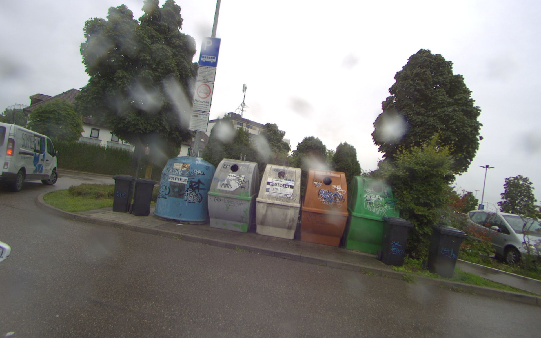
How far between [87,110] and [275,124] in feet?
55.0

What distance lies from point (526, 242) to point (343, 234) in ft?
20.5

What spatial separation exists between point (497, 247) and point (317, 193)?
7240 millimetres

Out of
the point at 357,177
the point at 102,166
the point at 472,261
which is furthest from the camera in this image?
the point at 102,166

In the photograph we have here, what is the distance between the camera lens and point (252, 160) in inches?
335

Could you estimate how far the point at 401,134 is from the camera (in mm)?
9950

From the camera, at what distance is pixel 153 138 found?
10269 millimetres

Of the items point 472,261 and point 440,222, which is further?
point 472,261

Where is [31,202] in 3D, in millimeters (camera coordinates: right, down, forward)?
(-6420, 669, 7435)

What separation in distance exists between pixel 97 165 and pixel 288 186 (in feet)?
98.7

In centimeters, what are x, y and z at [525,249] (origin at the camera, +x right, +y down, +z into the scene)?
(733, 202, 804)

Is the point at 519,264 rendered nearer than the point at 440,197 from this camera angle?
No

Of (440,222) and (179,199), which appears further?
(179,199)

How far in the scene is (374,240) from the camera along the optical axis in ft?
20.2

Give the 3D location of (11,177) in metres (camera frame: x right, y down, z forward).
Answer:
(-7.39, 0.04, 7.89)

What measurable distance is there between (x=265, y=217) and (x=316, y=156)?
44.5 metres

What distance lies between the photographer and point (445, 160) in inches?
228

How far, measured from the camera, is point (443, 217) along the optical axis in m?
6.13

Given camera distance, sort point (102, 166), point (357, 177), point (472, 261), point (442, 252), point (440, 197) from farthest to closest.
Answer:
point (102, 166)
point (472, 261)
point (357, 177)
point (440, 197)
point (442, 252)

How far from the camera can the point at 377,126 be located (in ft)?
37.9

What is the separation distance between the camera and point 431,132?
357 inches

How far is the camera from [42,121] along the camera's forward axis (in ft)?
104

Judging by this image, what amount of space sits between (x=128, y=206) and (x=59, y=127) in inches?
1267
